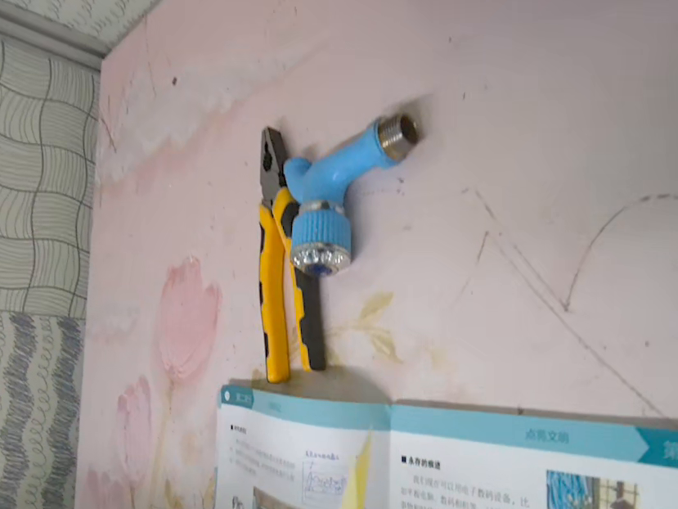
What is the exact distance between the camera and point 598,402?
23.7cm

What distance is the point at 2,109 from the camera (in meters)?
0.70

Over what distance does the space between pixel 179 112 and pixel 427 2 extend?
0.997ft

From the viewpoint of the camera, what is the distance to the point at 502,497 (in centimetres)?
25.6

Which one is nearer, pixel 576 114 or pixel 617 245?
pixel 617 245

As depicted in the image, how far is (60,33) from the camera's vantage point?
2.437 feet

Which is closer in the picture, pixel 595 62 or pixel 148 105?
pixel 595 62

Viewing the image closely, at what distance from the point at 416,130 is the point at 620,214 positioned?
0.12 meters

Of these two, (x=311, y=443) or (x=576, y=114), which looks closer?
(x=576, y=114)

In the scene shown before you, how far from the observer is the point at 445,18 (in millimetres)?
335

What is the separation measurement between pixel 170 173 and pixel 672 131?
0.45m

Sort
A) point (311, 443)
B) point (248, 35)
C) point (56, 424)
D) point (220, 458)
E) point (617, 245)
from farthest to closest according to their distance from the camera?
point (56, 424) → point (248, 35) → point (220, 458) → point (311, 443) → point (617, 245)

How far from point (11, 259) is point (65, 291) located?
2.91 inches

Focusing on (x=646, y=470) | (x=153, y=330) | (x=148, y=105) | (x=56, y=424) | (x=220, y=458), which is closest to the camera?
(x=646, y=470)

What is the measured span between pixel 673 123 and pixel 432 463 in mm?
183

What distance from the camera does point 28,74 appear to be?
0.73 metres

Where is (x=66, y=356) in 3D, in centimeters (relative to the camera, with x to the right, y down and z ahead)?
(-36.0, 12.7, 70.4)

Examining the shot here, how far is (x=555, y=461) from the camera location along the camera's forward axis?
0.792 ft

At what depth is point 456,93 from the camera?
31.9 centimetres

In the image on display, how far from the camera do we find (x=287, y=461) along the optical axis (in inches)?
13.12

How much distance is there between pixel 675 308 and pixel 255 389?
0.28m

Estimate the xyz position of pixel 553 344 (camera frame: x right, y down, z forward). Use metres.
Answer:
(0.099, 0.040, 0.255)

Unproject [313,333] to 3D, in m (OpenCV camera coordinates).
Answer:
(-0.017, 0.050, 0.357)
